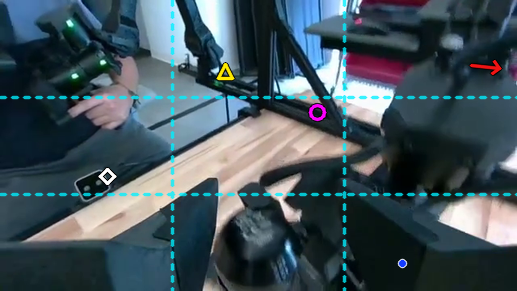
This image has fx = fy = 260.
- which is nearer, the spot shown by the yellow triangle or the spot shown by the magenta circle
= spot shown by the magenta circle
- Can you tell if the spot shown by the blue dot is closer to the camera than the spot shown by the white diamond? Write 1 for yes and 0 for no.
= 1
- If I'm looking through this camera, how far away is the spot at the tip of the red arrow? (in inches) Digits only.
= 5.6
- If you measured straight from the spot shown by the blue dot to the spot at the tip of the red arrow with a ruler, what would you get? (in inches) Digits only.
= 5.6
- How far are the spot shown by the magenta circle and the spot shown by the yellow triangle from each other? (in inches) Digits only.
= 14.1
